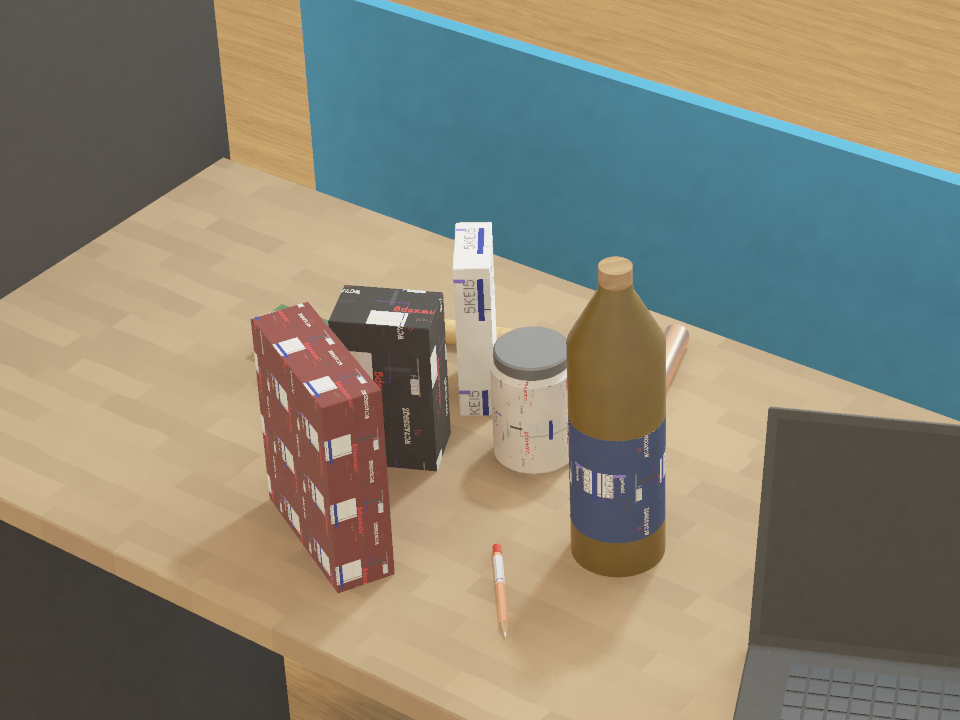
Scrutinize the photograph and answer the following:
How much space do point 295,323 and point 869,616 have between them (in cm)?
58.1

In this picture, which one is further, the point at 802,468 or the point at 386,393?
the point at 386,393

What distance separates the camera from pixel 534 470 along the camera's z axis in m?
2.48

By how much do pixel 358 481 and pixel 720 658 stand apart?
14.09 inches

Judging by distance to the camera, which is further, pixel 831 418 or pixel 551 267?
pixel 551 267

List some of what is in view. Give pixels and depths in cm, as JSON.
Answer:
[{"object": "jar", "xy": [530, 400], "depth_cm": 243.7}]

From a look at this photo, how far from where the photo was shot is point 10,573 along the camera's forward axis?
9.690 feet

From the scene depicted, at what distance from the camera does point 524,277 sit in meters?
2.79

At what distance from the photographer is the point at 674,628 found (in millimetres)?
2297

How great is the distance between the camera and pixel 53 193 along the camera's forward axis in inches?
110.58

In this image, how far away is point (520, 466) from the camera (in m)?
2.48

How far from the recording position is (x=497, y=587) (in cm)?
234.4

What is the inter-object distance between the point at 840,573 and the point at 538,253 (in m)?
0.91

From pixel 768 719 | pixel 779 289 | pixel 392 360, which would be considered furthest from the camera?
pixel 779 289

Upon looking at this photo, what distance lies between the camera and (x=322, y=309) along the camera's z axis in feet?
9.03

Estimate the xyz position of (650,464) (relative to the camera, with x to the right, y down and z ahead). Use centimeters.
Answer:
(15.3, 9.4, 229.9)

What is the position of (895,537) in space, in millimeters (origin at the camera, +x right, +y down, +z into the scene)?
(360, 154, 2223)

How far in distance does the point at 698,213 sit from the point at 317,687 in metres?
1.13
